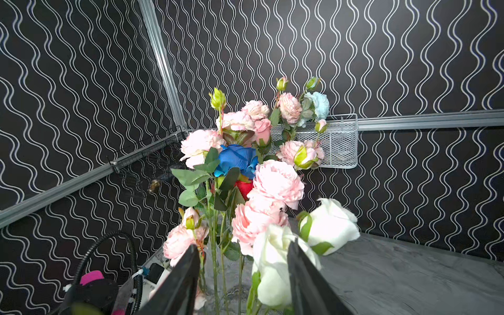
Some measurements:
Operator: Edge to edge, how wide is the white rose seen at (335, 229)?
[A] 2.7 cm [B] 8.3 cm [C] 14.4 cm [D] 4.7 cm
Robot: D
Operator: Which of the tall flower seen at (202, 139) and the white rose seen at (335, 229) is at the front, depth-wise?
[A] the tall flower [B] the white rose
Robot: B
